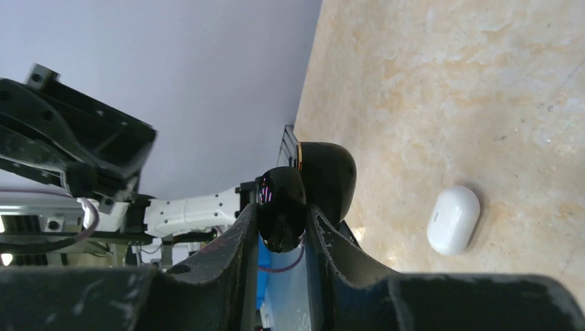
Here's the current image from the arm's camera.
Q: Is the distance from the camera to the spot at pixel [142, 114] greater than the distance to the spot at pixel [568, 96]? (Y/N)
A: Y
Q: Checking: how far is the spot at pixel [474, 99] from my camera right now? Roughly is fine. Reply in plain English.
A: 27 cm or so.
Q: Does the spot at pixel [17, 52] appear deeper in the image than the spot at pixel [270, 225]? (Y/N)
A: Y
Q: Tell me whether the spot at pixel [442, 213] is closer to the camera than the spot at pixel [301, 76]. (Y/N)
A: Y
